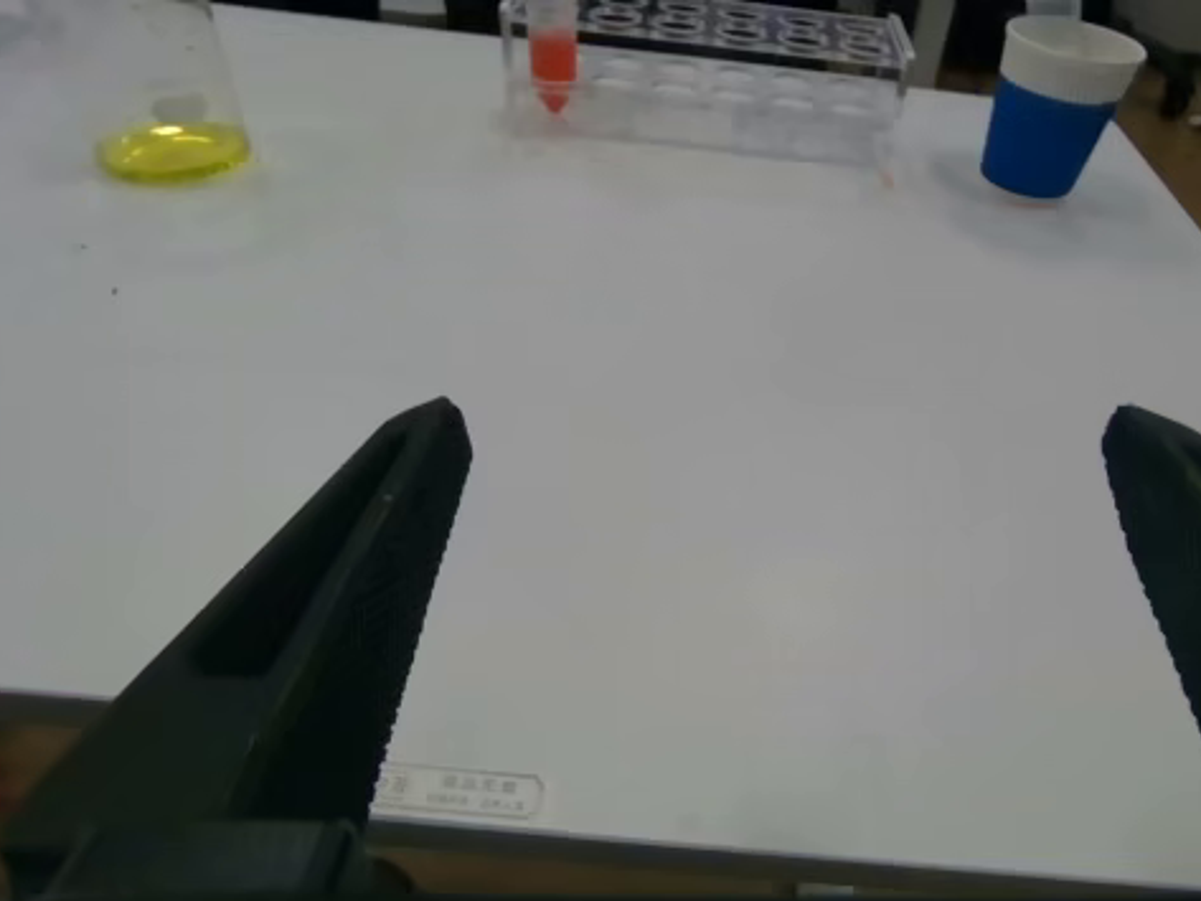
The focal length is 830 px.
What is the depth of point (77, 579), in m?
0.253
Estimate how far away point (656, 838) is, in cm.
21.5
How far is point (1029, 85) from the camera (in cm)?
46.1
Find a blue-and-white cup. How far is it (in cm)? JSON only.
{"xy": [1072, 62], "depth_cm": 43.8}
